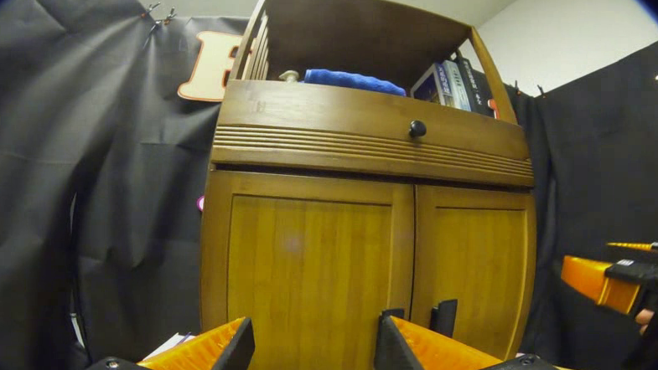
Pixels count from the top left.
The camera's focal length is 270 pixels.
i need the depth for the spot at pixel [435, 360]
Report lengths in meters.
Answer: 0.086 m.
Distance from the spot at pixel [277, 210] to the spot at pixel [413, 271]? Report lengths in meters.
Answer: 0.199 m.
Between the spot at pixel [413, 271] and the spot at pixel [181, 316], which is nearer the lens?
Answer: The spot at pixel [413, 271].
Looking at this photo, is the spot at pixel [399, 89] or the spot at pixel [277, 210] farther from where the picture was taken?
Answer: The spot at pixel [399, 89].
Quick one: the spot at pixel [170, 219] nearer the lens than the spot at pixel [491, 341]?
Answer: No.
